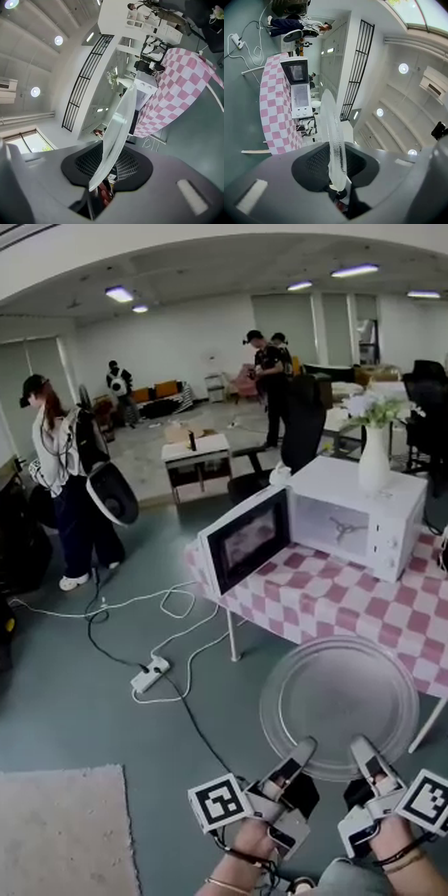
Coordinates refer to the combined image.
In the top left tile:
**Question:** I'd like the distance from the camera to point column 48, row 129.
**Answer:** Depth: 2636 millimeters.

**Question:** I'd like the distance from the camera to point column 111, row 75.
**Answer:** Depth: 759 millimeters.

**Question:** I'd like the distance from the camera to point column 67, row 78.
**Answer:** Depth: 3029 millimeters.

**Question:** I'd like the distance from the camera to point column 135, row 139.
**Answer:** Depth: 2382 millimeters.

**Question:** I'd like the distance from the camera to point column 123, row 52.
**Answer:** Depth: 3366 millimeters.

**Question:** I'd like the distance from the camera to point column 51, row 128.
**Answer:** Depth: 2863 millimeters.

